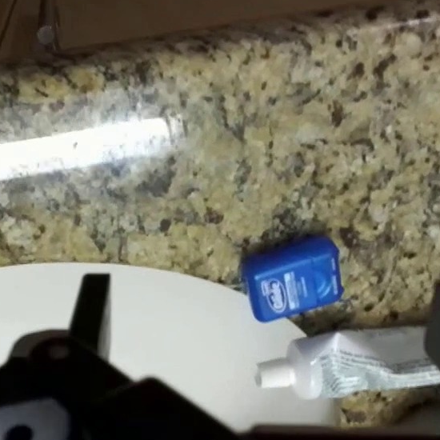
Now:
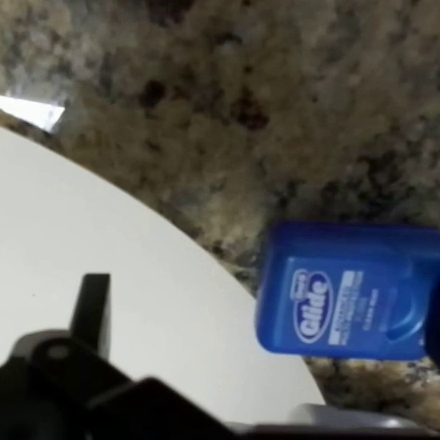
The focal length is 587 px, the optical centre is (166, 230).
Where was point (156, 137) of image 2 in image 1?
[173, 242]
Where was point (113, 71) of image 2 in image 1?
[143, 222]
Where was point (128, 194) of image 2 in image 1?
[167, 271]
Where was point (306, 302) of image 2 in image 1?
[272, 294]
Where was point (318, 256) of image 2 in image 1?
[270, 270]
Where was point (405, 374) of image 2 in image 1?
[340, 306]
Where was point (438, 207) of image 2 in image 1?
[320, 224]
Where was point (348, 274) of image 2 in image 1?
[286, 275]
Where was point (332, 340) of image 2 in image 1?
[291, 306]
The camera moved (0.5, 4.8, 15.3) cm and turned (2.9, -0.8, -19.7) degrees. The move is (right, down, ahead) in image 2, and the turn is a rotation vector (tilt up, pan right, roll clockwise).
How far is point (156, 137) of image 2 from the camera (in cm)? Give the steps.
In image 1: (173, 242)
Lens distortion: small
Without the rotation = (173, 242) rotated by (-2.9, 0.8, 19.7) degrees = (172, 274)
Shift in y = 274 - 137 = 137 px
Pixels from centre = 274 - 230 = 44 px
Depth = (focal length * move down - pixels from centre * move ahead) / shift = (587 * 4.8 - 44 * 15.3) / 137 = (2817.6 - 673.2) / 137 = 2144.4 / 137 = 15.7 cm
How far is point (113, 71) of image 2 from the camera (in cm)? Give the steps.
In image 1: (143, 222)
Lens distortion: small
Without the rotation = (143, 222) rotated by (-2.9, 0.8, 19.7) degrees = (150, 245)
Shift in y = 245 - 71 = 174 px
Pixels from centre = 245 - 230 = 15 px
Depth = (focal length * move down - pixels from centre * move ahead) / shift = (587 * 4.8 - 15 * 15.3) / 174 = (2817.6 - 229.5) / 174 = 2588.1 / 174 = 14.9 cm
